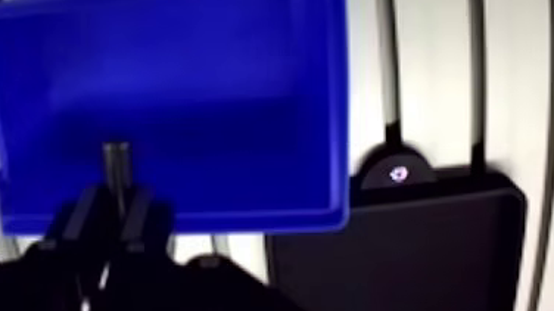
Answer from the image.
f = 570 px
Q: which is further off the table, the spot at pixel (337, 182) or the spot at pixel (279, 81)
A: It's the spot at pixel (337, 182).
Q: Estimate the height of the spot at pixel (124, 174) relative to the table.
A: Its height is 11.8 cm.
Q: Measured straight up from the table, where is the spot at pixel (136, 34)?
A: Its height is 0.0 cm.
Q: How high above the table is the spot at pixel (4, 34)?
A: Its height is 2.0 cm.
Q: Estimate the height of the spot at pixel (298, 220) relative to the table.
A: It's 6.5 cm up.
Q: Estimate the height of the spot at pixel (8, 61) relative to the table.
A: Its height is 1.8 cm.
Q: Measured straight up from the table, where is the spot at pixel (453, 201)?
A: It's 1.9 cm up.
